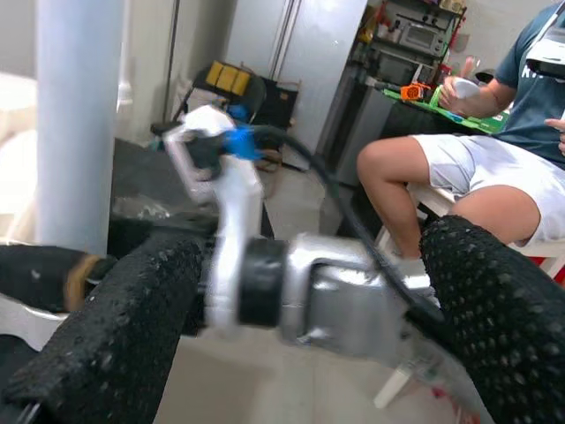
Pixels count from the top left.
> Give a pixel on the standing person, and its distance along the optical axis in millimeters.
No standing person in view, so I can't say.
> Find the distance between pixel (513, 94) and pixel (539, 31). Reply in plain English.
Around 162 millimetres.
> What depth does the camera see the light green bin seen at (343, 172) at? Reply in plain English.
I can't tell, because I don't see any light green bin.
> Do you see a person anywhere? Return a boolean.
true
